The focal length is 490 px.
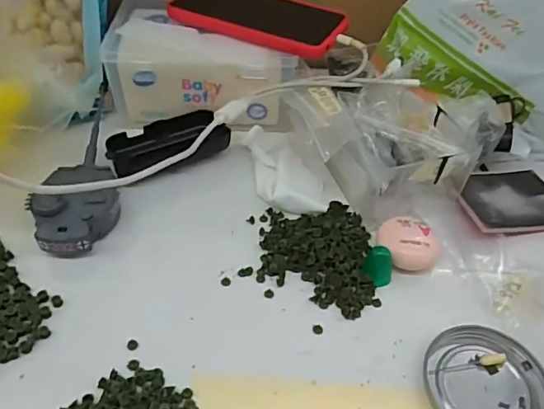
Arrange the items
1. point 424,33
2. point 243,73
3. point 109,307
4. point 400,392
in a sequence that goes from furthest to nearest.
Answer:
point 424,33
point 243,73
point 109,307
point 400,392

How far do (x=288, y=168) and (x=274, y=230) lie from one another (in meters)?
0.069

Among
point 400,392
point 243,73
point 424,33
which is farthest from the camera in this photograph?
point 424,33

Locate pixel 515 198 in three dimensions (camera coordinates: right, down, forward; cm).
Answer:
(21.5, -0.5, 43.5)

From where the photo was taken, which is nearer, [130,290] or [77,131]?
[130,290]

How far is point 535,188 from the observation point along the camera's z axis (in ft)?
1.482

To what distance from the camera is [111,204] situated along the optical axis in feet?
1.291

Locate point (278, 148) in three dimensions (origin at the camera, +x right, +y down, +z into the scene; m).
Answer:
(0.006, -0.054, 0.468)

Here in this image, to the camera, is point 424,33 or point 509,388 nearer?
point 509,388

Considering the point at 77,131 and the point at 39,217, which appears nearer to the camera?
the point at 39,217

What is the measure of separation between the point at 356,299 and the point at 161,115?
0.267 meters

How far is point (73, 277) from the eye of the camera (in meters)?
0.371

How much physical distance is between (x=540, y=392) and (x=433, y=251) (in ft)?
0.377

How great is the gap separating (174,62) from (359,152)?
0.629 ft

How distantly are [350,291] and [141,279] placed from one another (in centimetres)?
15.8

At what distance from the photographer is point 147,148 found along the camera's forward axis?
0.471m

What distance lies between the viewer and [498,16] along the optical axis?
1.548 ft

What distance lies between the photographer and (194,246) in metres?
0.397

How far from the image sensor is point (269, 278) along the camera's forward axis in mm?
377

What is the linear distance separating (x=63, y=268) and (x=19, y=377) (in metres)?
0.085

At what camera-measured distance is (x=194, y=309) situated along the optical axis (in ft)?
1.177

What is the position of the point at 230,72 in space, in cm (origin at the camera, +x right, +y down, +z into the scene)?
(-3.9, -12.4, 46.2)

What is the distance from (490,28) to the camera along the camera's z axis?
0.480 meters
